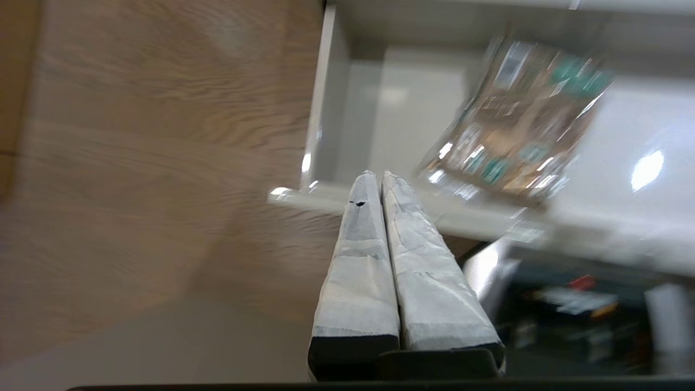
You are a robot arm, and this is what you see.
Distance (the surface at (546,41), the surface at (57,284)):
1684mm
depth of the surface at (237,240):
1161mm
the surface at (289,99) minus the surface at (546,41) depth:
604mm
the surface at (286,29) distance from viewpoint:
1126mm
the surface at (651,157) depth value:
573mm
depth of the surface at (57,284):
1313mm
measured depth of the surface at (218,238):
1177mm
